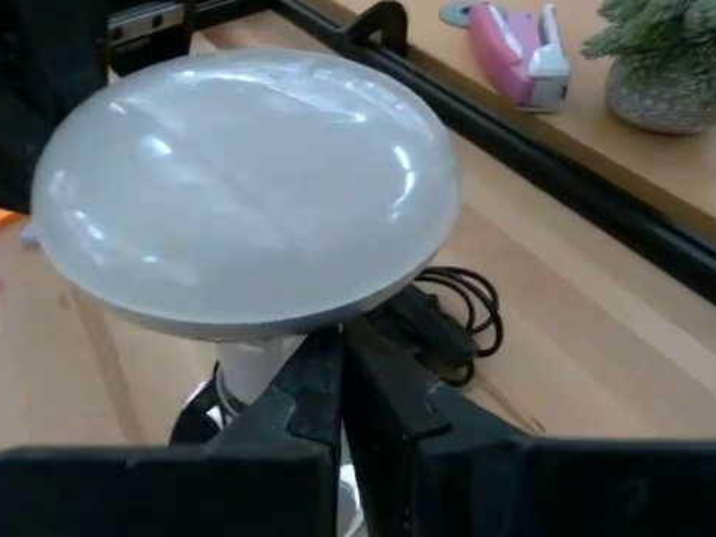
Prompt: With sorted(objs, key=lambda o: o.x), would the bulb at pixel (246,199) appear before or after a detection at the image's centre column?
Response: Before.

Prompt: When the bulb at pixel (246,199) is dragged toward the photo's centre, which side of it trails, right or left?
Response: Left.

